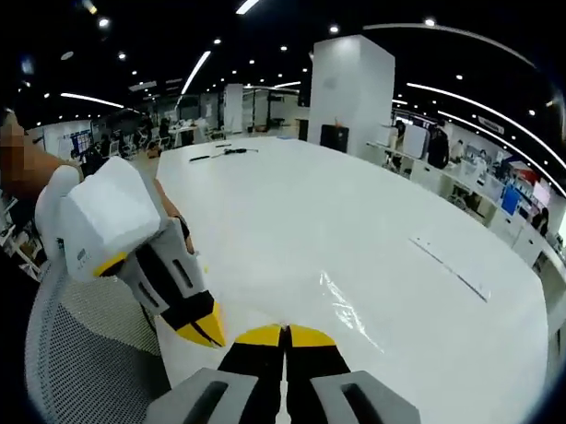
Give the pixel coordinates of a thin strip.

(448,267)

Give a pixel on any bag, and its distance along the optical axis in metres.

(352,312), 0.257 m

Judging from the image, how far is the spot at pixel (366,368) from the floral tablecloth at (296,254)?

I don't see the floral tablecloth anywhere in the frame.

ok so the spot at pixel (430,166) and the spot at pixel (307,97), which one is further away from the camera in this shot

the spot at pixel (307,97)

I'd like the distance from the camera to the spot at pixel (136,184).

0.096 m

